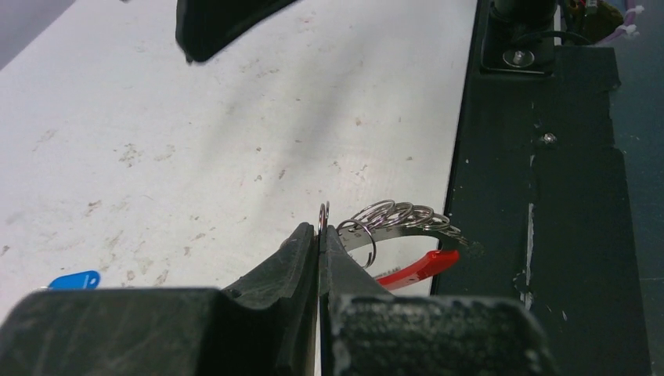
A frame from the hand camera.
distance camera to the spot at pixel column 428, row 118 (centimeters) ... 34.3
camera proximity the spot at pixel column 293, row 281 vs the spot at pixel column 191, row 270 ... spot at pixel column 293, row 281
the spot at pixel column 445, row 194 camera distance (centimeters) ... 29.7
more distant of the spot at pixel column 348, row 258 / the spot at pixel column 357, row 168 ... spot at pixel column 357, row 168
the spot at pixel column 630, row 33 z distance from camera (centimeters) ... 35.2
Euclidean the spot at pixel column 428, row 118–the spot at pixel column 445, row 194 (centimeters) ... 8.9
